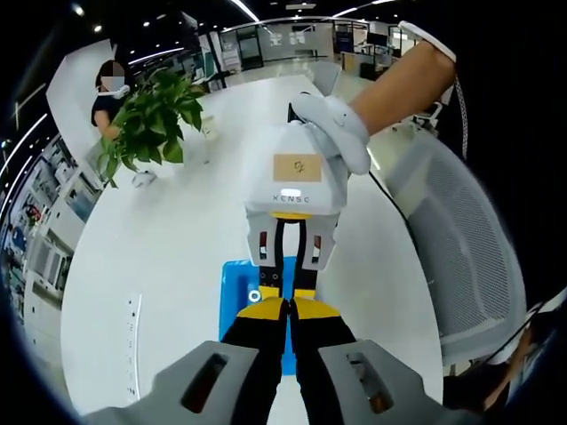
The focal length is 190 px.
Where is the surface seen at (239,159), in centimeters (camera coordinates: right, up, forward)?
(-13.1, 15.7, 53.3)

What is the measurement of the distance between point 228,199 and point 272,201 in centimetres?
35.5

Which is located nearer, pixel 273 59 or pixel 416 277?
pixel 416 277

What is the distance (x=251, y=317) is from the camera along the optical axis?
0.255ft

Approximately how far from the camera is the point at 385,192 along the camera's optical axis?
37.7 centimetres

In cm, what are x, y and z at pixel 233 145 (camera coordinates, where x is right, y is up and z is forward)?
(-17.1, 22.8, 59.5)

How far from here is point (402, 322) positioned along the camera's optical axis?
0.710ft

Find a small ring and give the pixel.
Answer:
(255, 295)

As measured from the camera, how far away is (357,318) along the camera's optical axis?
23.9cm

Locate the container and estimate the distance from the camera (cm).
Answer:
(232, 297), 26.4 cm

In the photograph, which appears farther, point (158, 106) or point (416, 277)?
point (158, 106)

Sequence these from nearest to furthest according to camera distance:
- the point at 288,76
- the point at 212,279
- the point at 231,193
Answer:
1. the point at 212,279
2. the point at 231,193
3. the point at 288,76

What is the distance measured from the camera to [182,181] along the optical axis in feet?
1.686

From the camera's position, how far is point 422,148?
29.7 centimetres

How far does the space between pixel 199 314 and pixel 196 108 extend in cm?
50.3

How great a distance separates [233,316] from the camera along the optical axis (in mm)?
249

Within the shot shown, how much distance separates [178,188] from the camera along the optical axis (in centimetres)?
49.8

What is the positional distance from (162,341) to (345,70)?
5372mm
